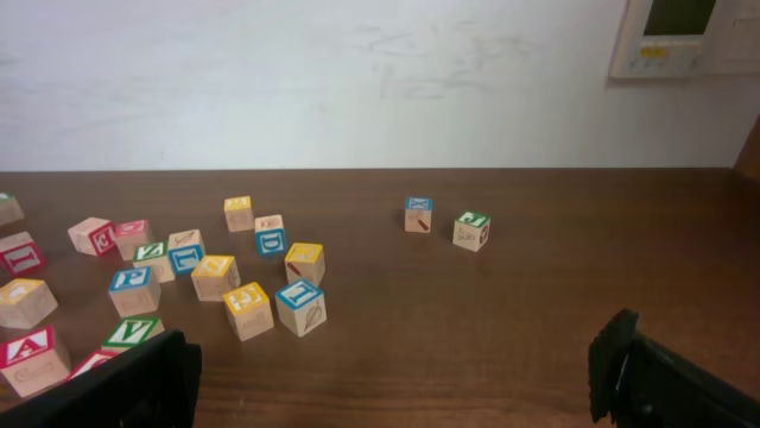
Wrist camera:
**Question:** Swiping the yellow-faced cube at column 249, row 308 away from the gripper: right or left, from the camera's view? Return JSON.
**Answer:** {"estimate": "left"}

**Question:** Would it be wrong to deny that the wooden cube at column 302, row 310 is to the right of the plain-faced cube at column 135, row 287, from the camera's perspective? Return JSON.
**Answer:** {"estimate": "yes"}

**Question:** Tap the wooden cube at column 302, row 310 on its left side, camera view. Does the wooden cube at column 302, row 310 end up farther or closer, relative to the plain-faced cube at column 135, row 287? Return JSON.
**Answer:** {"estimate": "farther"}

**Question:** To protect a centred gripper from the yellow-faced cube at column 249, row 308, on which side should a bumper pad go, left or right? Return JSON.
**Answer:** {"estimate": "left"}

